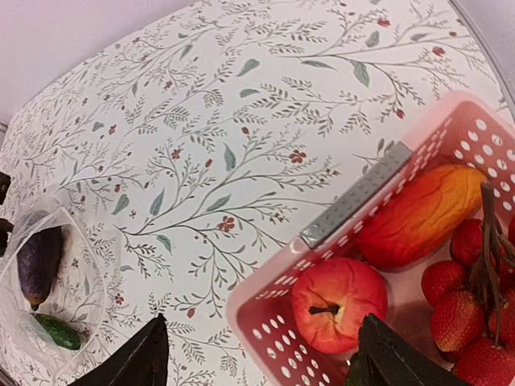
Since the pink basket @ (462,132) won't move, the eggplant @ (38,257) must go to the right in the image to meet it.
In order to be centred horizontally, the cucumber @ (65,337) would have to be shifted to the right.
depth from camera, the pink basket @ (462,132) vs the eggplant: closer
In distance from the camera, the pink basket @ (462,132) compared with the cucumber is closer.
Sliding the eggplant over to the pink basket @ (462,132) would move it in the image in this vertical direction: up.
